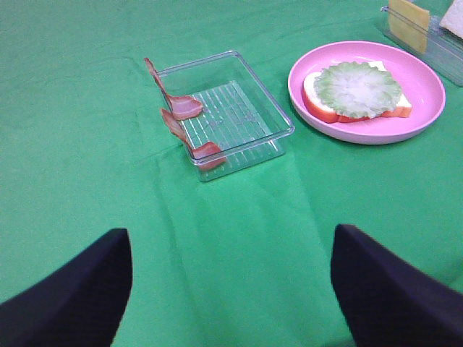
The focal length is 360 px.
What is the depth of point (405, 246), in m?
0.378
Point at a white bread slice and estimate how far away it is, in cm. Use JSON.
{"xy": [323, 112], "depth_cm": 49.1}
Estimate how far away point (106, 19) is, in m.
0.733
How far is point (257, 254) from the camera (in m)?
0.379
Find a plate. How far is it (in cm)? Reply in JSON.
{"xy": [422, 86], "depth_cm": 52.1}
